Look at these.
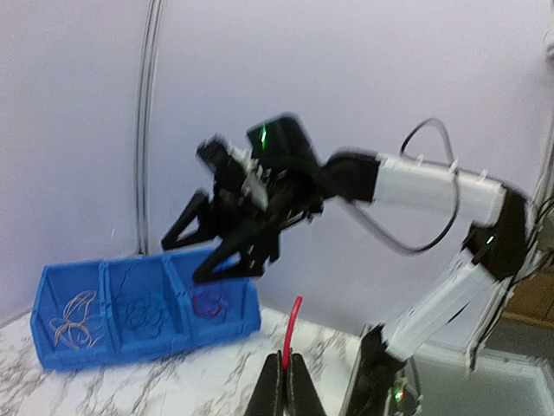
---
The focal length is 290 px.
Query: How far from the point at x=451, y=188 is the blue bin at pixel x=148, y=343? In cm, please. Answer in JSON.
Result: {"result_cm": 54.7}
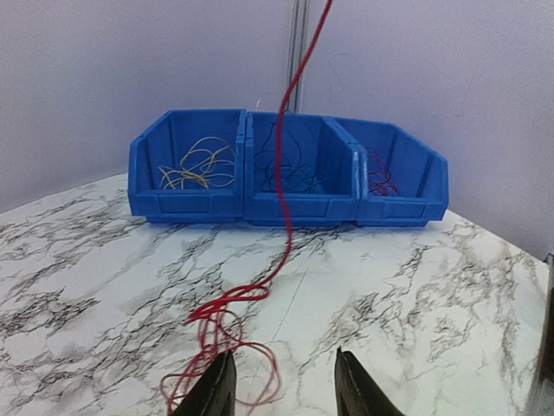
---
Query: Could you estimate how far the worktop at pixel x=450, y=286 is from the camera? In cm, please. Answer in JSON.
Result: {"result_cm": 32.2}
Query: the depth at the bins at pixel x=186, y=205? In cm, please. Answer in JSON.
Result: {"result_cm": 36.0}
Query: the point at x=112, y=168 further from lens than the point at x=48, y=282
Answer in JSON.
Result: {"result": true}
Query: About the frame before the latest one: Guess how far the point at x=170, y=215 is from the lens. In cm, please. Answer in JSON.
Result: {"result_cm": 83.3}
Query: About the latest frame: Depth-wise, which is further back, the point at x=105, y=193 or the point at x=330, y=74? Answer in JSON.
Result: {"result": "point at x=330, y=74"}
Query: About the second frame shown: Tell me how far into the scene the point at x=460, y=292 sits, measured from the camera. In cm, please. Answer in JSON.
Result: {"result_cm": 31.3}
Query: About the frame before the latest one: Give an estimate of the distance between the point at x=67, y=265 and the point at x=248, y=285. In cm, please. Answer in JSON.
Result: {"result_cm": 42.0}
